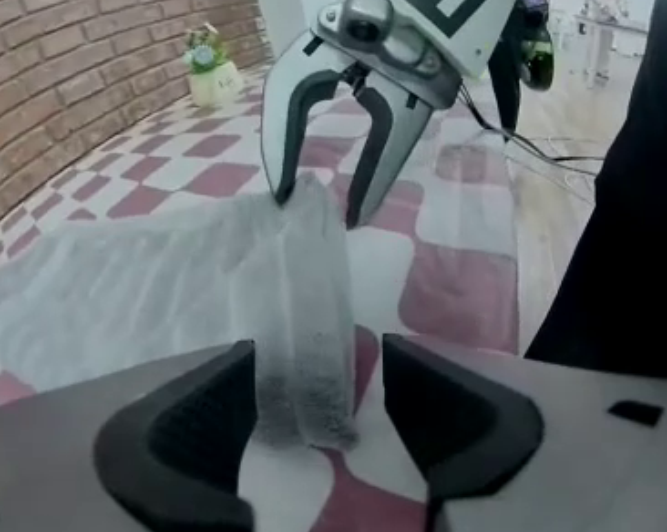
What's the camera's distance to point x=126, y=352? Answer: 6.3 inches
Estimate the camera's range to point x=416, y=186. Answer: 8.8 inches
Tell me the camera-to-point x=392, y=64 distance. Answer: 5.3 inches
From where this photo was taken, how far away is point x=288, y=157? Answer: 6.5 inches
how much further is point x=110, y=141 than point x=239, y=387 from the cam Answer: 15.9 inches
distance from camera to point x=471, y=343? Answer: 5.4 inches
